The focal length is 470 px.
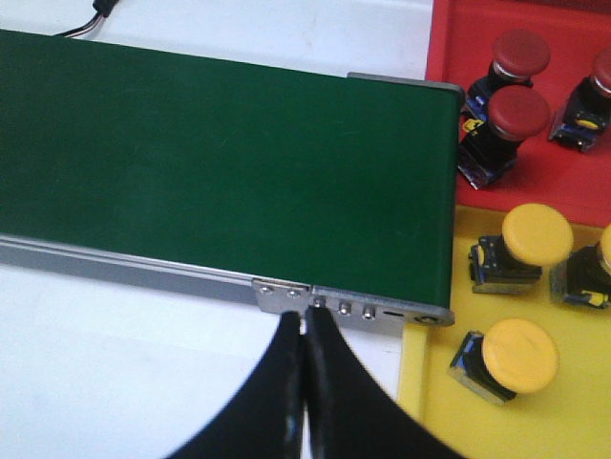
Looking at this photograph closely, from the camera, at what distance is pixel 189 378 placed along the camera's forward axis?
0.31 metres

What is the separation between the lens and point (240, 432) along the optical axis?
6.6 centimetres

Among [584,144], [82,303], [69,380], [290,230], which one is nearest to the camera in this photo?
[290,230]

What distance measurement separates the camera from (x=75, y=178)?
11.35 inches

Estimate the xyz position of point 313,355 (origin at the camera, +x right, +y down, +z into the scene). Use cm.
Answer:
(0.2, 2.6, 8.9)

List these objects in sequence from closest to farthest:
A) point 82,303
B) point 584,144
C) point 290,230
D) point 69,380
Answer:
point 290,230 → point 69,380 → point 82,303 → point 584,144

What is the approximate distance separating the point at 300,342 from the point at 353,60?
36.4 centimetres

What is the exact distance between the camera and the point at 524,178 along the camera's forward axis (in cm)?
36.2

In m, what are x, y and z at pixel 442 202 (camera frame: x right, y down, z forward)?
(0.083, -0.010, 0.281)

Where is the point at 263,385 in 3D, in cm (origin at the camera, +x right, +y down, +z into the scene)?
(-0.7, 2.8, 7.9)

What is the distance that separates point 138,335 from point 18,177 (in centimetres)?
12.5

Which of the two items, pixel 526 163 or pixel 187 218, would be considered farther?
pixel 526 163

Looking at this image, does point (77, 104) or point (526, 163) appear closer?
point (77, 104)

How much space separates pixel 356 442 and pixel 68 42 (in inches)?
13.83

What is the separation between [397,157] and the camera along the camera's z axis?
0.29 m

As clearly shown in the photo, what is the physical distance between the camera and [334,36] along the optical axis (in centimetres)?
42.8

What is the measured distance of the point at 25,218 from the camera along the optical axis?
10.93 inches

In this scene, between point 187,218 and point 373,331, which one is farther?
point 373,331

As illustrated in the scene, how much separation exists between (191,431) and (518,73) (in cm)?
31.2

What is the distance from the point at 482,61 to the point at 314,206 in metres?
0.23

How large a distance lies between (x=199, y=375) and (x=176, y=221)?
4.17 inches

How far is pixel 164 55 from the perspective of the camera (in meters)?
0.33

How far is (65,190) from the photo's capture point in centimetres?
28.5
